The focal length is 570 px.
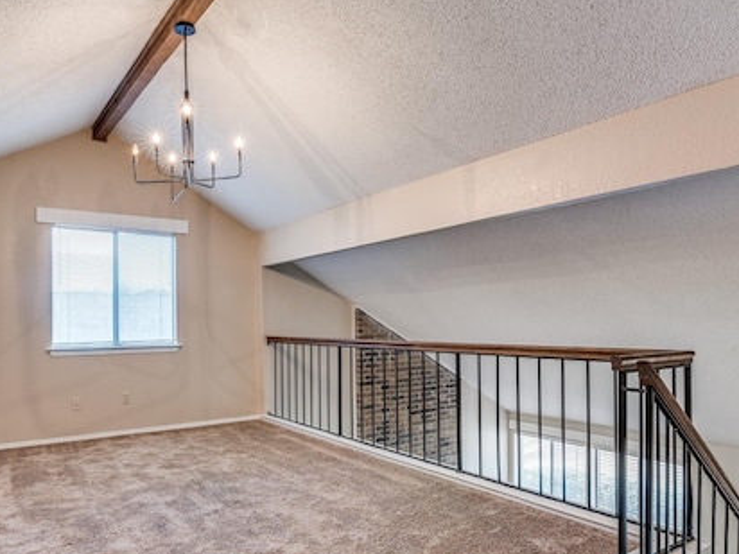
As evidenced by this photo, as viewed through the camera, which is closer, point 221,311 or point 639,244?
point 639,244

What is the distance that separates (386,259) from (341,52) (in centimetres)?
211

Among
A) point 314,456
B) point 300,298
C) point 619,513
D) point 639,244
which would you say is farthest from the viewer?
point 300,298

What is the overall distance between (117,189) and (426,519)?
3.99 metres

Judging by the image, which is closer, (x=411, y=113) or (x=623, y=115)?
(x=623, y=115)

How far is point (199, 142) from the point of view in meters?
4.62

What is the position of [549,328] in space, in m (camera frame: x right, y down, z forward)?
(1.41, 0.42, 4.56)

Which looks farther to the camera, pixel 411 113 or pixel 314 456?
pixel 314 456

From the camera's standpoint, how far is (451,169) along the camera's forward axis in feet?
12.1

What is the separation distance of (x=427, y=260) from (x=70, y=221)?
10.2 feet

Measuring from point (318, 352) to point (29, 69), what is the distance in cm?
387

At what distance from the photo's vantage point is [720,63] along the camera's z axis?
242 centimetres

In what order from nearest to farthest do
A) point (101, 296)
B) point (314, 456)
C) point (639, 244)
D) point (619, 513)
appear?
1. point (619, 513)
2. point (639, 244)
3. point (314, 456)
4. point (101, 296)

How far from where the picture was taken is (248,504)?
3.22m

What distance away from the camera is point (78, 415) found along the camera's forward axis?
15.9 ft

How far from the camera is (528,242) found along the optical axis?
12.6ft

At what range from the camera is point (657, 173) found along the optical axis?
2.68 metres

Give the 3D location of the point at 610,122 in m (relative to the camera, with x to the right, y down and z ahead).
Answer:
(1.14, -0.73, 2.87)

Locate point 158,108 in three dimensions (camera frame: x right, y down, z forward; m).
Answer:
(-1.62, -1.28, 4.41)

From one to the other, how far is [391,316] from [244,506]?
10.4ft

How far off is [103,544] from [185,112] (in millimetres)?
2182

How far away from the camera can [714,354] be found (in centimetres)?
375

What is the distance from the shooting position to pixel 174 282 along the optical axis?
215 inches
